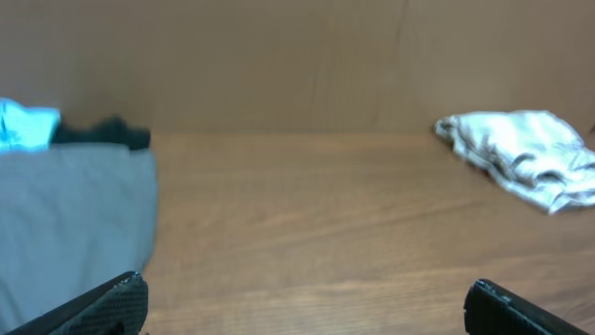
What's the depth to the spot at (275, 268) (inches)? No need to be exact. ~14 inches
Please give distance of the spot at (550, 195) from the spot at (275, 268). Answer in inches. No need to be exact. ~19 inches
Estimate the distance between the camera and the spot at (498, 242). Answer in inches. No need to be exact. ~18 inches
Am I right that the spot at (406, 187) is closer to the camera than the spot at (548, 298), or not? no
How far back from the lens is the spot at (40, 40) (inches)? No need to be exact. ~19 inches
Give the depth of the spot at (593, 236) relative to the camera. Answer in inches. No need to be exact. ~19 inches
Does the spot at (550, 195) sit beyond the 11 inches mark from the camera? yes
